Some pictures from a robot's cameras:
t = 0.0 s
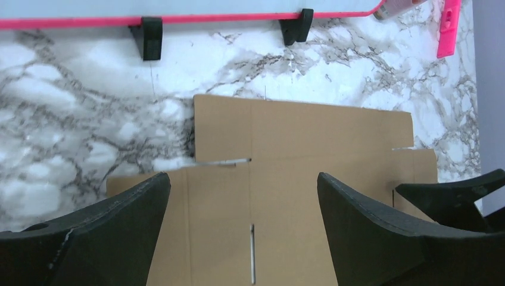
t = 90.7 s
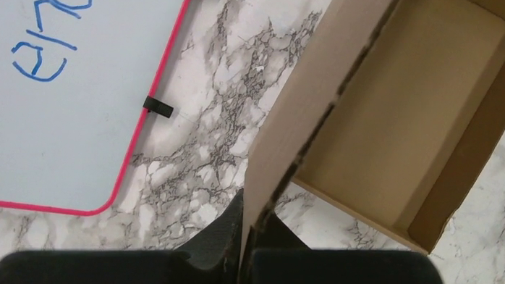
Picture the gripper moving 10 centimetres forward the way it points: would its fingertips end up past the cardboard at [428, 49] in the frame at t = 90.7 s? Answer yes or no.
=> no
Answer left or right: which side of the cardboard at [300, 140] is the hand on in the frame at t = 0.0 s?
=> left
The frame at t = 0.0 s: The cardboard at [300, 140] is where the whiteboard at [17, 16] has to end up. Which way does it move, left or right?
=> right
